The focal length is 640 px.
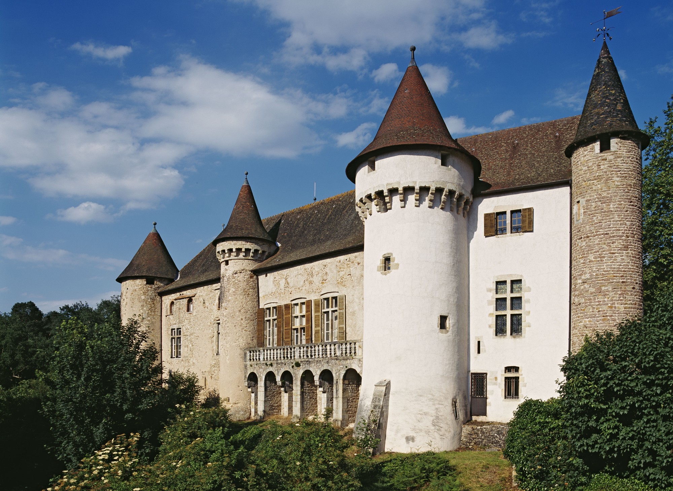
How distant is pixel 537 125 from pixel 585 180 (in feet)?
18.2

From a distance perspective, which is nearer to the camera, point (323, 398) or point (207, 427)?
point (207, 427)

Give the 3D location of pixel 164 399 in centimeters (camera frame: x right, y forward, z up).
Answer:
(-640, 2362, -573)

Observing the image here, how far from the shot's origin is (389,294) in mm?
22281

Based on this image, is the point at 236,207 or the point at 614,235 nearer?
the point at 614,235

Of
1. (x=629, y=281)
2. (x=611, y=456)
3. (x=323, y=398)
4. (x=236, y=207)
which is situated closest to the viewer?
(x=611, y=456)

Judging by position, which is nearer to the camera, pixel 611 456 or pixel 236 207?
pixel 611 456

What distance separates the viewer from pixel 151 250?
3828cm

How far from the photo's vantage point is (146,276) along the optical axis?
37.1m

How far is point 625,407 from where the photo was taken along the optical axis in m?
16.1

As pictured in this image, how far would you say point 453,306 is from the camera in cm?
2220

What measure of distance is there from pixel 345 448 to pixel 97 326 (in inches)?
422

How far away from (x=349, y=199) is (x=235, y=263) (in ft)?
20.8

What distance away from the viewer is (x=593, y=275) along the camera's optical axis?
1992 cm

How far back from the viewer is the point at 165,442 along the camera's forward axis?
67.9 feet

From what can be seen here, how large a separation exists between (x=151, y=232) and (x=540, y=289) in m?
25.4

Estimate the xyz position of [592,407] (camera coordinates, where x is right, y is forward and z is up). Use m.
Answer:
(6.65, 16.52, -4.21)

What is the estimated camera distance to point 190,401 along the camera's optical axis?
93.9 feet

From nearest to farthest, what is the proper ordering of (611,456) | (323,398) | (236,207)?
(611,456)
(323,398)
(236,207)

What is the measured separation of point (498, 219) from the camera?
23266 mm

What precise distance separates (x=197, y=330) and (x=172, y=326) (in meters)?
2.87

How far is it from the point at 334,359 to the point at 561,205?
10421mm

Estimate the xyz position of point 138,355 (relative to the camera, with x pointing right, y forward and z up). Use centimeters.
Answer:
(-724, 2328, -401)
